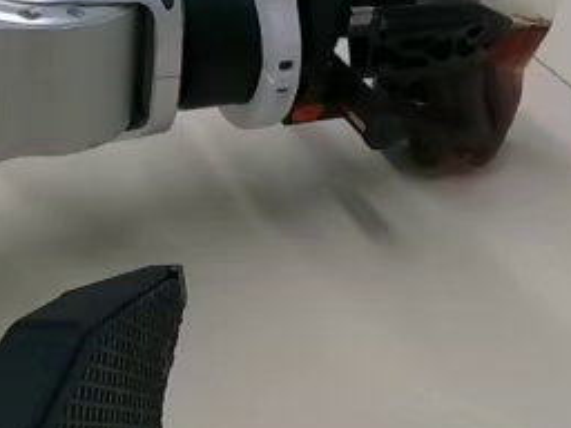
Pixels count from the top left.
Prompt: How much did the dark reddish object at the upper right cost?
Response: I can't tell its price from the photo.

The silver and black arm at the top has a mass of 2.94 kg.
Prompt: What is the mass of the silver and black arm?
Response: 2.94 kg

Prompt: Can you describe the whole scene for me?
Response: A silver and black robot arm reaches across the top of the view, with its black end next to a dark reddish object at the upper right. A black piece with a ridged, grid-like surface sticks in from the lower left. Behind them is a plain, pale surface with soft shadows.

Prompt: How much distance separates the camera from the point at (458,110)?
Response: The camera depth at the point at (458,110) is 34.4 cm.

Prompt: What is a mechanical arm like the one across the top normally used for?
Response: Moving and handling objects

